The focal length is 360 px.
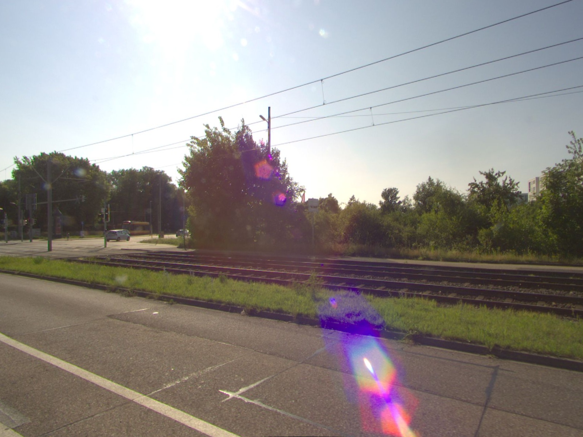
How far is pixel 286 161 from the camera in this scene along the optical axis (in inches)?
1221

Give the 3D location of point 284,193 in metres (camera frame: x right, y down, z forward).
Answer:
(-0.61, -1.94, 28.97)

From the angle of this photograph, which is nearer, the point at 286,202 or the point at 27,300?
the point at 27,300

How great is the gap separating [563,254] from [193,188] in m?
26.6

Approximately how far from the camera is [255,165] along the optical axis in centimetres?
2780

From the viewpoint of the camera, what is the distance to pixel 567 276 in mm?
11451

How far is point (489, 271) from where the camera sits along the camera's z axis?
42.3 ft

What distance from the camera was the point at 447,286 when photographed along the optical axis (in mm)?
10412

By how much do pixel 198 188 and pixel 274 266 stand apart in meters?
18.5

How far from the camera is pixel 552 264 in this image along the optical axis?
635 inches

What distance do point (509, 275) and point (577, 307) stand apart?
4.05m

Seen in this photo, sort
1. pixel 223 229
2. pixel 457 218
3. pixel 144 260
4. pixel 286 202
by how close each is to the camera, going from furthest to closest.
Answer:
pixel 223 229, pixel 286 202, pixel 457 218, pixel 144 260

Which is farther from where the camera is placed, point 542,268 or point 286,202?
point 286,202

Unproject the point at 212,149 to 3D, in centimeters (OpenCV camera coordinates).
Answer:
(-663, -552, 3023)

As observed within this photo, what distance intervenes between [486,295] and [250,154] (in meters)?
22.3

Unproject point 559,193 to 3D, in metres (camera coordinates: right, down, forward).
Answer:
(13.23, -1.20, 17.31)

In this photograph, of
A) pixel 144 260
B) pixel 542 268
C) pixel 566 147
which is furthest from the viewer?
pixel 144 260

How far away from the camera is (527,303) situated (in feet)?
26.8

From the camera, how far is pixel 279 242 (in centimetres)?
2799

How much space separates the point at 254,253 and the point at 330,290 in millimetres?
15087

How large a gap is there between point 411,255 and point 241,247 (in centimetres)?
1398

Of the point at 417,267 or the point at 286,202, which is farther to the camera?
the point at 286,202

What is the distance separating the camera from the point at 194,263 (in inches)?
707
